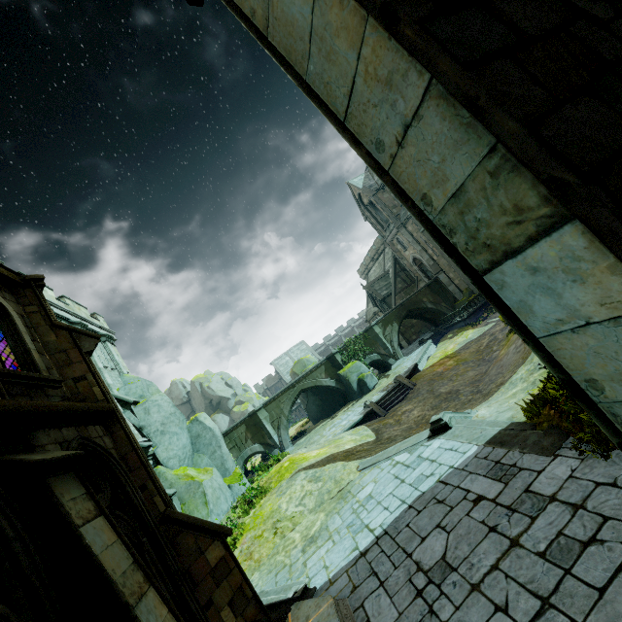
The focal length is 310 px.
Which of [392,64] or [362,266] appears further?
[362,266]

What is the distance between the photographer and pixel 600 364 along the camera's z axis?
1.98m

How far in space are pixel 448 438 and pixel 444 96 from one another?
9.58m

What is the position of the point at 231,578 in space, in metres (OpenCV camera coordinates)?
(-1.55, 5.24, 6.09)

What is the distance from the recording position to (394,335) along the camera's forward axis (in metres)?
33.1

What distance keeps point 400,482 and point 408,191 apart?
8.81 meters

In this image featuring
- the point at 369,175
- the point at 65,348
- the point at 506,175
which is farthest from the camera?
the point at 369,175

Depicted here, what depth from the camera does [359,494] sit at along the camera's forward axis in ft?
32.9

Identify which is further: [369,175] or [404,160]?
[369,175]

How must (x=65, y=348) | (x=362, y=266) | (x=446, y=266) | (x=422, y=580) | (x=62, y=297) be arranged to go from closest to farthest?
(x=422, y=580)
(x=65, y=348)
(x=62, y=297)
(x=446, y=266)
(x=362, y=266)

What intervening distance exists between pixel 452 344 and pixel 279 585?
24818 millimetres

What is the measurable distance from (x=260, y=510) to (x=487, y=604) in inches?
437

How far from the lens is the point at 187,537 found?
237 inches

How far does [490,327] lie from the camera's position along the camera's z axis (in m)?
25.7

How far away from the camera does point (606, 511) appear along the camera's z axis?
166 inches

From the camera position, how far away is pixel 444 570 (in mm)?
5117

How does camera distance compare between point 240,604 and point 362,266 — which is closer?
point 240,604

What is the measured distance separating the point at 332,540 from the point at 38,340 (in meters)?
8.63

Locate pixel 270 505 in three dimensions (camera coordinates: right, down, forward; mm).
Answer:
(-1707, 8248, 13164)

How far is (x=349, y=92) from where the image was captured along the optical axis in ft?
8.04

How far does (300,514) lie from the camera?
1155 centimetres

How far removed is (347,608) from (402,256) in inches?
1514

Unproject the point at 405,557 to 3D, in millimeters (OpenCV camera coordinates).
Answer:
(1832, 4762, 6012)
